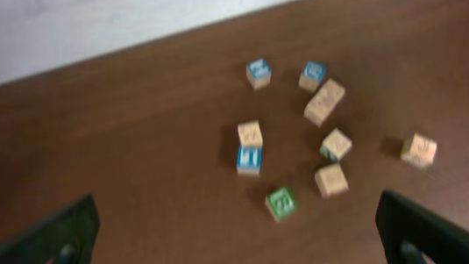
After a quarter turn counterclockwise, is the tan cube @ <420, 146> below or above the blue-faced block @ <249, 158>?
above
Camera's view: is leftward or rightward the way to push the tan cube @ <420, 146> so it ends up touching the blue-faced block @ <249, 158>?
leftward
From the camera's view, is it false that the green-lettered block @ <280, 202> is to the left of the gripper?
yes
With image rows numbered from the top starting at zero, is the row number of the tan cube @ <420, 146> smaller than that of the green-lettered block @ <280, 202>?
yes
Would shifting the gripper slightly leftward, as seen by the camera, bring it nearer to the green-lettered block @ <280, 202>?
no
